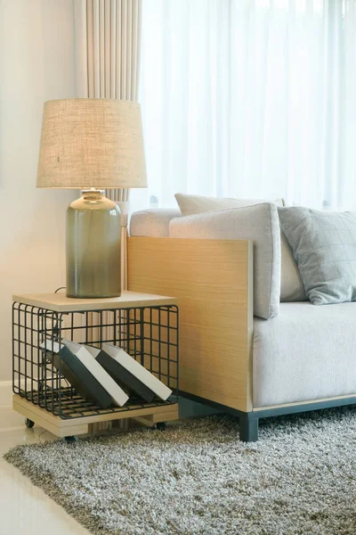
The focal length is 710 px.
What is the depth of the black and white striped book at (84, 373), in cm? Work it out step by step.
Endpoints: (48, 339), (108, 407)
True span ≈ 31.1 cm
Span in pixels = √((108 − 48)² + (407 − 339)²) = 91 px
Distance from the camera = focal length × true span ÷ span in pixels = 710 × 31.1 ÷ 91 = 242.6 cm
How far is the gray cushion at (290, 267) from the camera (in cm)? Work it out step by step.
Endpoints: (281, 232), (281, 302)
True span ≈ 28.5 cm
Span in pixels = 302 − 232 = 70 px
Distance from the camera = focal length × true span ÷ span in pixels = 710 × 28.5 ÷ 70 = 289.1 cm
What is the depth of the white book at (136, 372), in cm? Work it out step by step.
Endpoints: (105, 343), (169, 397)
True span ≈ 29.3 cm
Span in pixels = √((169 − 105)² + (397 − 343)²) = 84 px
Distance from the camera = focal length × true span ÷ span in pixels = 710 × 29.3 ÷ 84 = 247.7 cm
